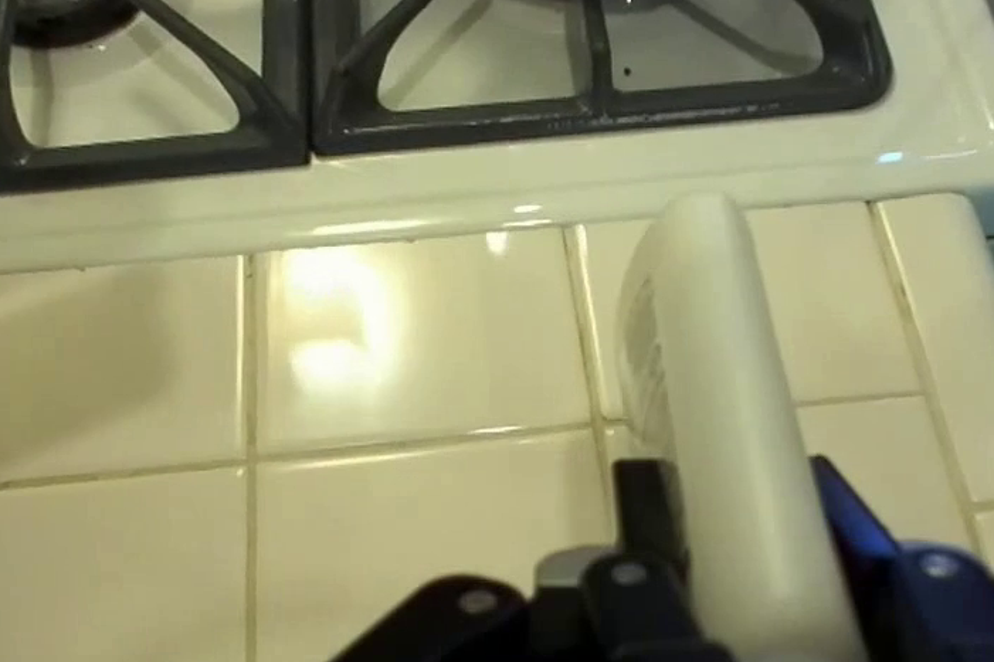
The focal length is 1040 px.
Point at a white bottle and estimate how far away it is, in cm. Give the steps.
Location: (738, 421)
Endpoints: (677, 501), (810, 465)
Size in the image = √((810 - 677)² + (501 - 465)²) = 138 px
Real size ≈ 2.0 cm
Depth = focal length · real size / size in the image = 1040 · 2.0 / 138 = 15.1 cm
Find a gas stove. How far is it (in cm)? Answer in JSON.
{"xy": [292, 155], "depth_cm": 40.0}
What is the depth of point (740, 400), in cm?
15.6
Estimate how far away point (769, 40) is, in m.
0.44
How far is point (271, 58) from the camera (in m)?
0.42
